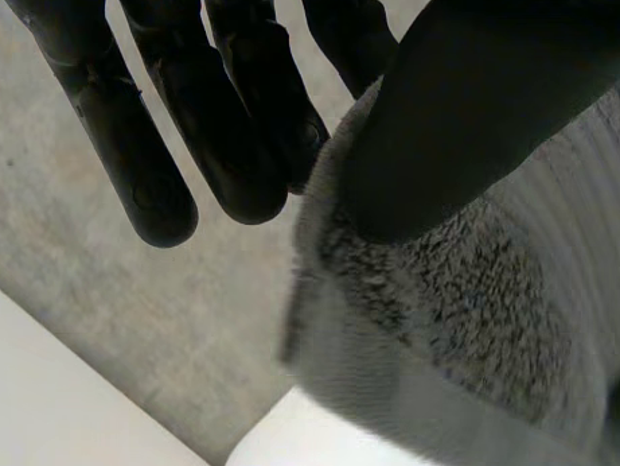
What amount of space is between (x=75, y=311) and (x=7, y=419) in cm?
19.8

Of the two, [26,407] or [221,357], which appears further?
[221,357]

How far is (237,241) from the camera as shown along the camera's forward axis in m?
0.707

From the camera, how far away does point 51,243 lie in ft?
2.177

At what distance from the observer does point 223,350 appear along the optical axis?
2.378ft

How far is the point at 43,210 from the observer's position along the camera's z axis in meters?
0.656

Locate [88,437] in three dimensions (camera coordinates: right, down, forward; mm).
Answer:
(-240, 220, 571)

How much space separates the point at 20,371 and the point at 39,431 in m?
0.083

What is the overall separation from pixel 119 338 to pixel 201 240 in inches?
6.63

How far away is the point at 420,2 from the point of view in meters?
0.712

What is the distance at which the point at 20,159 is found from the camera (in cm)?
64.2

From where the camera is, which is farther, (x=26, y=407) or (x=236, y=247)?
(x=236, y=247)

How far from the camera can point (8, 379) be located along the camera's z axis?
543mm

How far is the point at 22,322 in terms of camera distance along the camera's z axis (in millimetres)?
642

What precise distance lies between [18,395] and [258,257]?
318 millimetres

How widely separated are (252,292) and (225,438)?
0.694 feet

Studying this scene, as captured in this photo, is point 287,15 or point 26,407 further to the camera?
point 287,15

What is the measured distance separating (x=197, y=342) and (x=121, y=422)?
134 mm

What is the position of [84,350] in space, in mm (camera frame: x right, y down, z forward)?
(-294, 153, 689)

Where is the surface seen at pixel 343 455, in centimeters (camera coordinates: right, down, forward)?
(3.4, 22.6, 53.6)

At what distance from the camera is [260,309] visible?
0.726 metres
